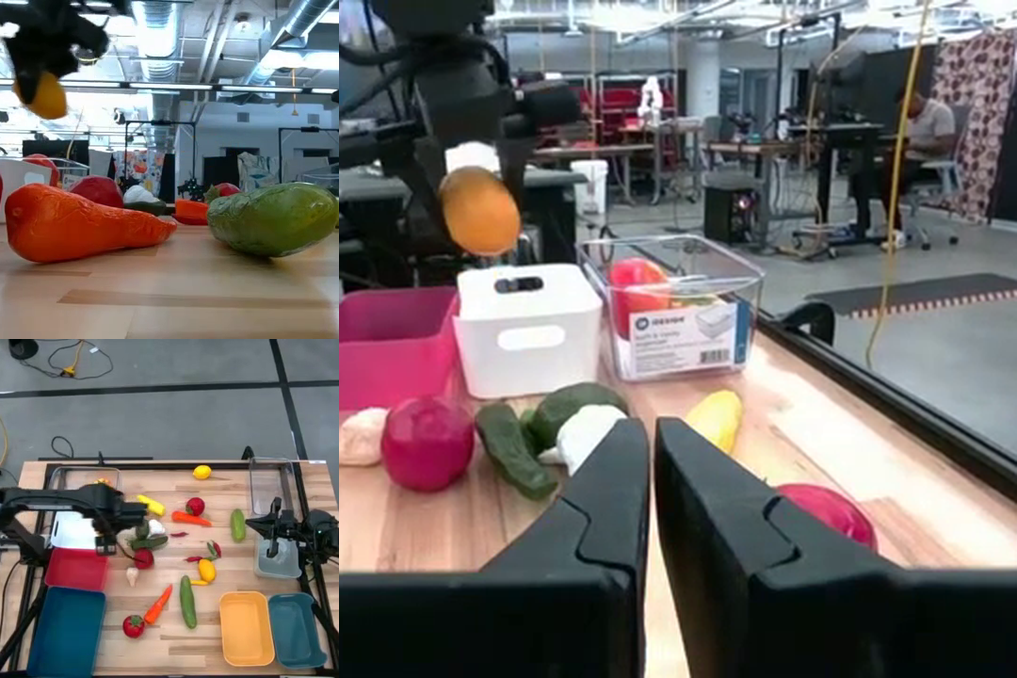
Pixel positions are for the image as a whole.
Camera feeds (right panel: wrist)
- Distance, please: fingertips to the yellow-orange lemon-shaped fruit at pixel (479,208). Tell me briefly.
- The gap is 38.3 cm.
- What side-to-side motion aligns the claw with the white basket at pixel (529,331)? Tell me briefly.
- It's 6.6 cm left.
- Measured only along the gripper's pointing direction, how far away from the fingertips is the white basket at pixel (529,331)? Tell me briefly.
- That'd be 42.6 cm.
